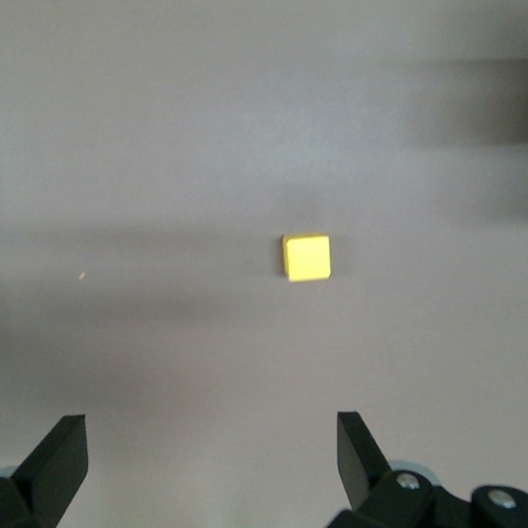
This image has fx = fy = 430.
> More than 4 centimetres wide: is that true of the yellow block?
Yep
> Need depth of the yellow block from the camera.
Roughly 51.4 centimetres
